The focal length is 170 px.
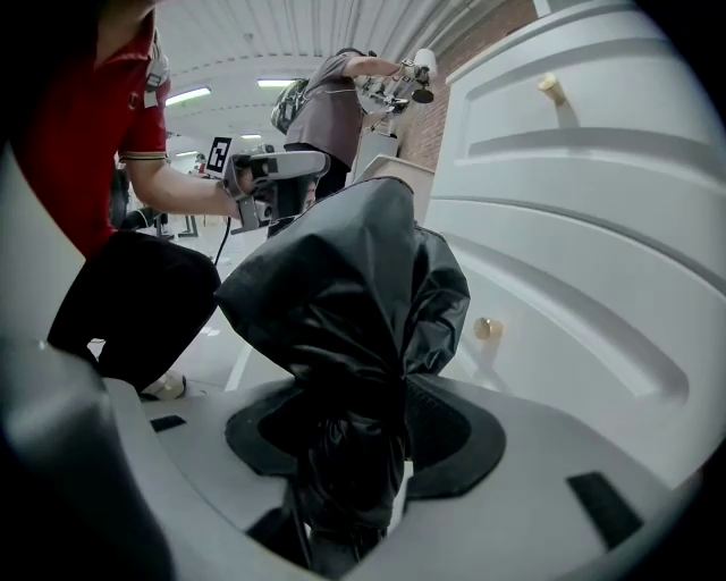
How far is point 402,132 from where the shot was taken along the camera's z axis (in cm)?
186.9

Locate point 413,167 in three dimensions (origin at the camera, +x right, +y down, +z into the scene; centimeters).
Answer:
(23.2, -58.9, 70.7)

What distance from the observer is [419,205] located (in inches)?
31.72

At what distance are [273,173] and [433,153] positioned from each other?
1709mm

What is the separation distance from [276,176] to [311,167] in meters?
0.049

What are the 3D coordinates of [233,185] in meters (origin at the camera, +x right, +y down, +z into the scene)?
(-0.185, -0.146, 0.183)

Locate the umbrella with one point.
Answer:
(352,294)

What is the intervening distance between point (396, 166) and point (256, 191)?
0.728m

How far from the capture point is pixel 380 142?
178.5cm

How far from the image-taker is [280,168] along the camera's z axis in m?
0.180

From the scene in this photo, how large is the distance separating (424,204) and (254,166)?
0.822 metres

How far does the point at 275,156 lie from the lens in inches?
6.77

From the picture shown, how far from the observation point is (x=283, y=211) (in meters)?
0.233

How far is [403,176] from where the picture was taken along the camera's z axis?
72.7cm

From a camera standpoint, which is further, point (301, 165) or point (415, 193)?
point (415, 193)

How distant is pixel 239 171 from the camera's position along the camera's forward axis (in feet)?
0.591
